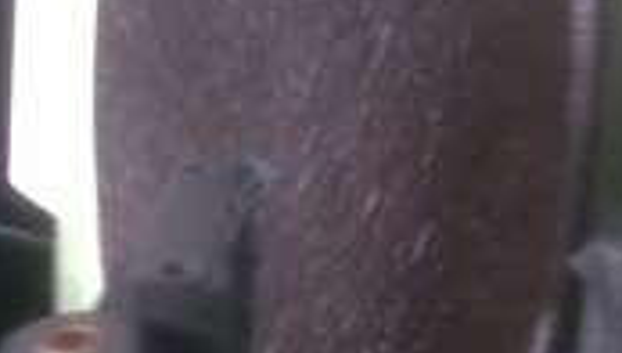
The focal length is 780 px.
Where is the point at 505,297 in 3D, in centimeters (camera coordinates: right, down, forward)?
(2.3, 1.4, 9.1)

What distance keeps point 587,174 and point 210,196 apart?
0.143 feet

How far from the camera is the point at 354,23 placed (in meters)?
0.133

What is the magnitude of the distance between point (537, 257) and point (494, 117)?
18 mm

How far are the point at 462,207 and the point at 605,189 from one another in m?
0.020

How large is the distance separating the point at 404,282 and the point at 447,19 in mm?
39

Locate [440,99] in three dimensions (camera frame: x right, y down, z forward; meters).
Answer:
(0.017, -0.010, 0.104)

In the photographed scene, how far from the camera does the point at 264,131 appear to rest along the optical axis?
0.175m

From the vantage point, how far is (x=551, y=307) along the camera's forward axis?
0.274 feet

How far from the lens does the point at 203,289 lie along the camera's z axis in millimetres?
77

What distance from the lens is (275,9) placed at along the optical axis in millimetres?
169

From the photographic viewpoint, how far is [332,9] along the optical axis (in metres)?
0.143

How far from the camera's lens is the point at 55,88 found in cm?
39.7

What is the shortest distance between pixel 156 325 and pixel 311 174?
81 mm

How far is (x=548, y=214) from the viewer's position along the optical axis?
0.085 meters

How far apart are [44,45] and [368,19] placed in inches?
13.03

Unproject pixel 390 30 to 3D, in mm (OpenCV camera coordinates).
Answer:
(12, -22, 120)

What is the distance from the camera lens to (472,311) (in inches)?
3.82
